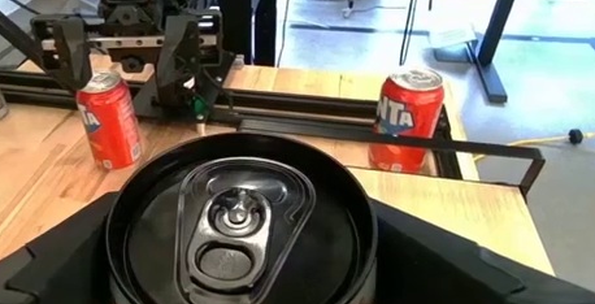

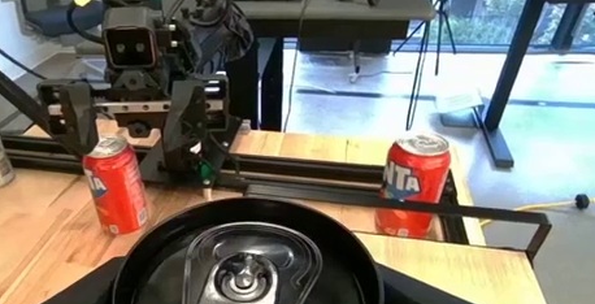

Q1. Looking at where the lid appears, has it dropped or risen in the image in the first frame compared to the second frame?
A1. Risen.

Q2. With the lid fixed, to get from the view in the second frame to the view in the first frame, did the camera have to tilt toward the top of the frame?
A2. No.

